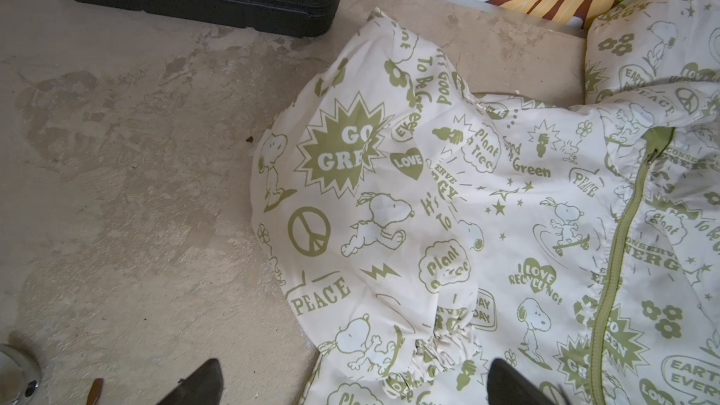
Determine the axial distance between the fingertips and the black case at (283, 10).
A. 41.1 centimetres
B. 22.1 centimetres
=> B
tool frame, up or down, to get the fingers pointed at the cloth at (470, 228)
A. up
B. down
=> B
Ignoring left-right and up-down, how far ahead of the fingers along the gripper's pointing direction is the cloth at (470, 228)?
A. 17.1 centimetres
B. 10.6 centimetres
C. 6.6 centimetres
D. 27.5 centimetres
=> A
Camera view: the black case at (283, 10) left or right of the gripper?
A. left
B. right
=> A
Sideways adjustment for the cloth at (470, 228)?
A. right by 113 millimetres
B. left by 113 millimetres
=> A
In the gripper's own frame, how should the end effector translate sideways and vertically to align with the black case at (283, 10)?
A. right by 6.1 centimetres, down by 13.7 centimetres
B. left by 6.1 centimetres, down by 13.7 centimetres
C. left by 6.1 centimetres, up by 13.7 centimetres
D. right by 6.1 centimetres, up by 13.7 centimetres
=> C
